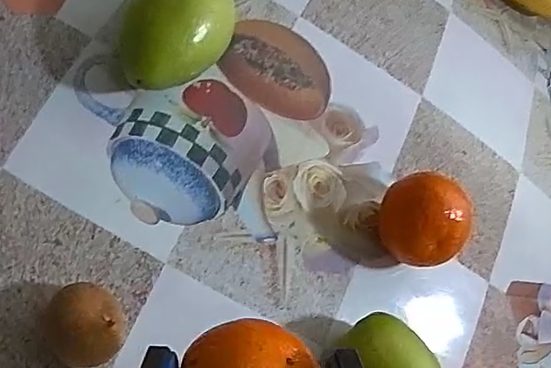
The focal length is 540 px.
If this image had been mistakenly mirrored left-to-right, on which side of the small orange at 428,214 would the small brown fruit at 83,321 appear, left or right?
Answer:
right
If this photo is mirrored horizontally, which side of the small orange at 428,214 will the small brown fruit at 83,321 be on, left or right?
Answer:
right
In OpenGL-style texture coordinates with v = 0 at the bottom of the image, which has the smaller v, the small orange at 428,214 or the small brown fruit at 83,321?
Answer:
the small brown fruit
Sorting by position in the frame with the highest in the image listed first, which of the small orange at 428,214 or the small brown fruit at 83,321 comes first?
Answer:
the small orange
